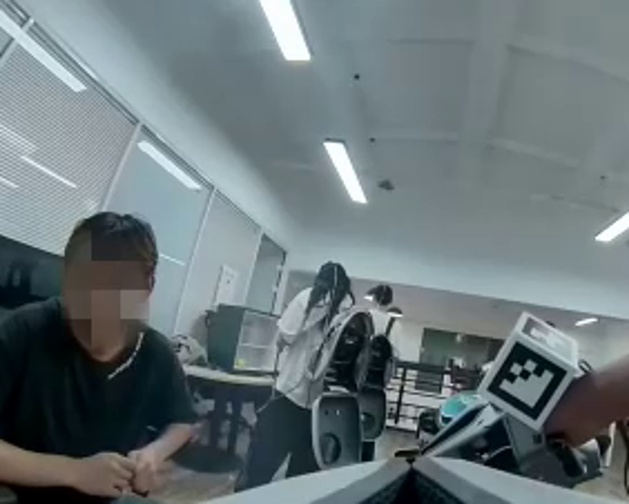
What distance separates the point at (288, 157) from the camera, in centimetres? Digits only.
483.6
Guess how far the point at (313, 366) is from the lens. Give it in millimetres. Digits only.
1622
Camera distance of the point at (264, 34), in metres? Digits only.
3.092
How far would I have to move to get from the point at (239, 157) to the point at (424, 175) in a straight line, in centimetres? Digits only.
240.0
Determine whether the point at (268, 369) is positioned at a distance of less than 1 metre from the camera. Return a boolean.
False
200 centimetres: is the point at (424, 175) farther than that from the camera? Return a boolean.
True
